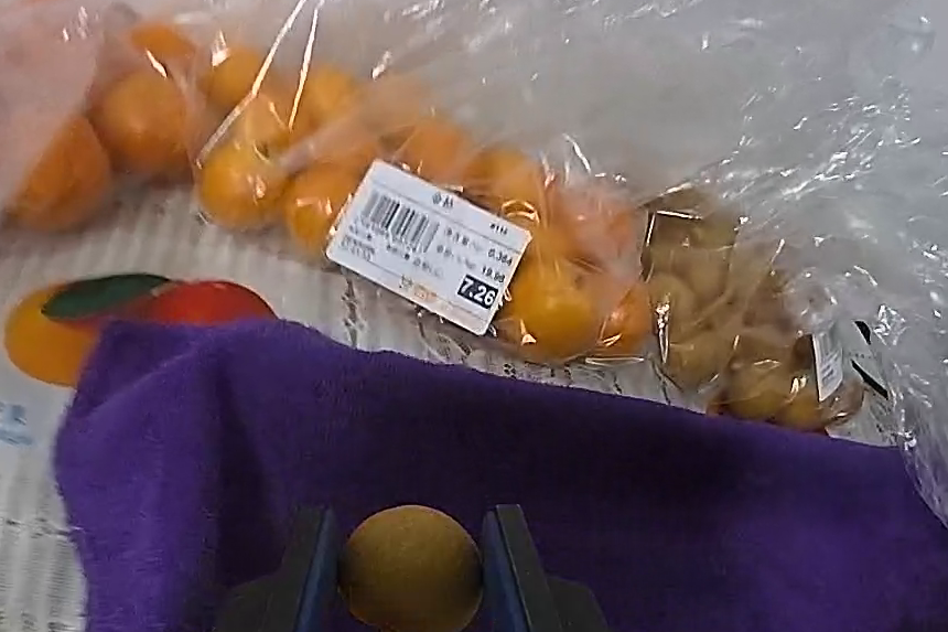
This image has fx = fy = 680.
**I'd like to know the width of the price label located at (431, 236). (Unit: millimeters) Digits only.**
38

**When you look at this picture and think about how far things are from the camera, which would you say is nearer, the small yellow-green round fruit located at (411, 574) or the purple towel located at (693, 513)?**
small yellow-green round fruit

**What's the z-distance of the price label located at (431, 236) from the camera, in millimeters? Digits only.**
216

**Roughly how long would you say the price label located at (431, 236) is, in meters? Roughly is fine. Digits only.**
0.06

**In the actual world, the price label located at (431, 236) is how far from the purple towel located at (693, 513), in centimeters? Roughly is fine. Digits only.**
12

